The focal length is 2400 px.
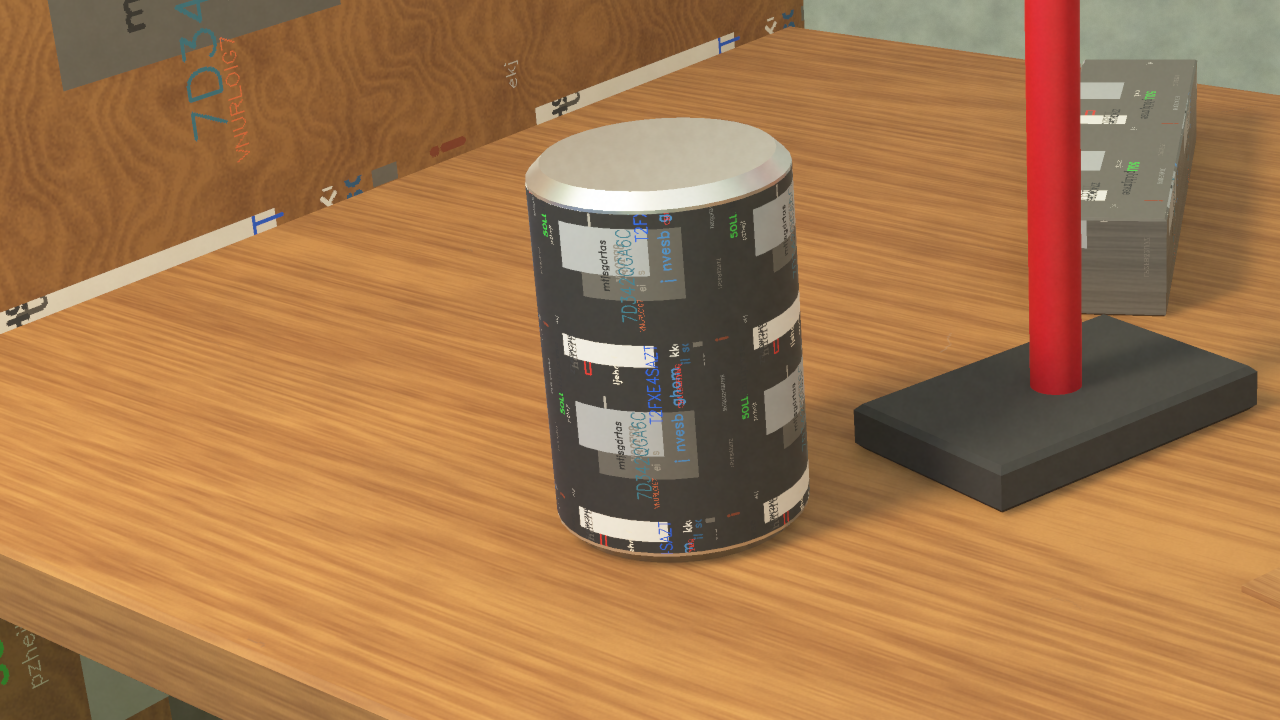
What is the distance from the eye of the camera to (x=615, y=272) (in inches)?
25.18

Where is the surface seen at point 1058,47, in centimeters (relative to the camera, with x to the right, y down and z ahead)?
(11.9, -8.9, 68.4)

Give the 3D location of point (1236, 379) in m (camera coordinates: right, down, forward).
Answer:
(0.181, 0.006, 0.730)

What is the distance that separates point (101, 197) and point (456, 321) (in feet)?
0.501

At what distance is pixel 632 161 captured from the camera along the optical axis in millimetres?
658

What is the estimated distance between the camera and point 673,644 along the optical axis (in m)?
0.632

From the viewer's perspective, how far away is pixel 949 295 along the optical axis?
2.783ft

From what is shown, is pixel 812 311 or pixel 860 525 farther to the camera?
pixel 812 311

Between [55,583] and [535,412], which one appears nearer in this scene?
[55,583]

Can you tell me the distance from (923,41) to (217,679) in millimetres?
2938

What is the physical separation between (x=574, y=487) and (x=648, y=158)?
0.314 ft

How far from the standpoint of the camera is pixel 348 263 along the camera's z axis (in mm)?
928

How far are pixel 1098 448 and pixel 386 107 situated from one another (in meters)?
0.412

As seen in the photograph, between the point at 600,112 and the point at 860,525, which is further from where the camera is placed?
the point at 600,112

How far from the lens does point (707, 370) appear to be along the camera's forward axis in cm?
64.9

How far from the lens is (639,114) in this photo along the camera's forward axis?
3.555 ft

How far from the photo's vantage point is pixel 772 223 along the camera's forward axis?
0.648m
